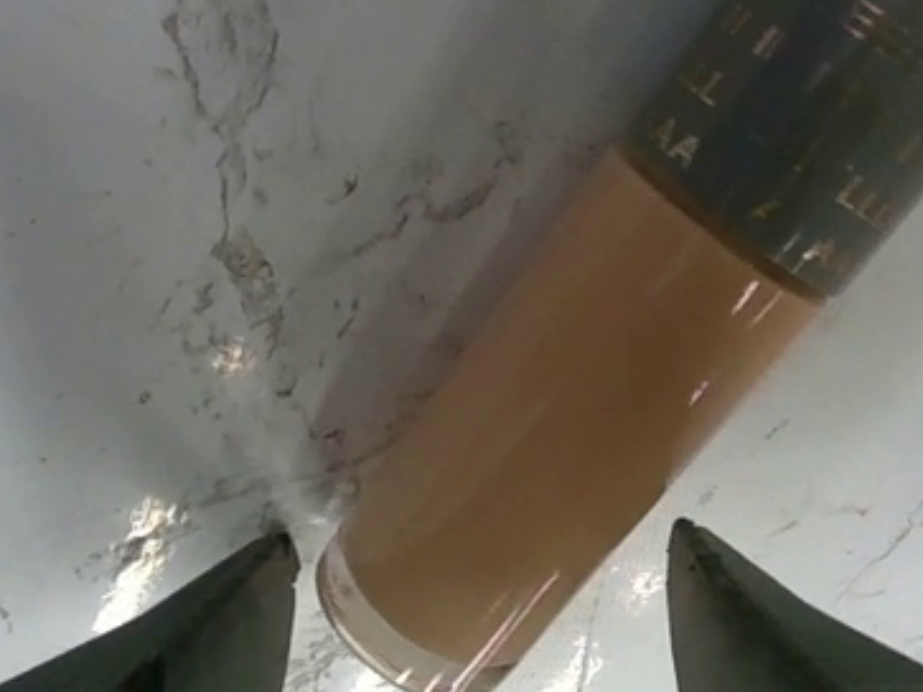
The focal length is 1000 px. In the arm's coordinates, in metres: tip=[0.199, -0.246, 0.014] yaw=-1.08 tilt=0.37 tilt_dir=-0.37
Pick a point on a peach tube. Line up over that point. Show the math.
Peach tube: pixel (545, 415)
Where the gripper would land: (471, 555)
Offset right in the image ≈ 0.005 m
Offset up in the image ≈ 0.033 m
Image right, in the arm's axes = (cos(yaw), sin(yaw)) = (cos(-1.08), sin(-1.08)) = (0.471, -0.882)
Image up, in the arm's axes = (-sin(yaw), cos(yaw)) = (0.882, 0.471)
Move = offset right × image right + offset up × image up = 0.005 × (0.471, -0.882) + 0.033 × (0.882, 0.471) = (0.031, 0.011) m
New position = tip + move = (0.199, -0.246) + (0.031, 0.011) = (0.230, -0.235) m
Length of the move = √(0.031² + 0.011²) = 0.033 m
Lined up before moving (within 0.02 m)? 0.033 ≥ 0.02, so no
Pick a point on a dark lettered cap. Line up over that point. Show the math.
Dark lettered cap: pixel (875, 34)
Where the gripper would land: (471, 555)
Offset right in the image ≈ 0.041 m
Offset up in the image ≈ 0.075 m
Image right, in the arm's axes = (cos(yaw), sin(yaw)) = (cos(-1.08), sin(-1.08)) = (0.471, -0.882)
Image up, in the arm's axes = (-sin(yaw), cos(yaw)) = (0.882, 0.471)
Move = offset right × image right + offset up × image up = 0.041 × (0.471, -0.882) + 0.075 × (0.882, 0.471) = (0.085, -0.001) m
New position = tip + move = (0.199, -0.246) + (0.085, -0.001) = (0.284, -0.247) m
Length of the move = √(0.085² + (-0.001)²) = 0.085 m
Lined up before moving (within 0.02 m)? 0.085 ≥ 0.02, so no
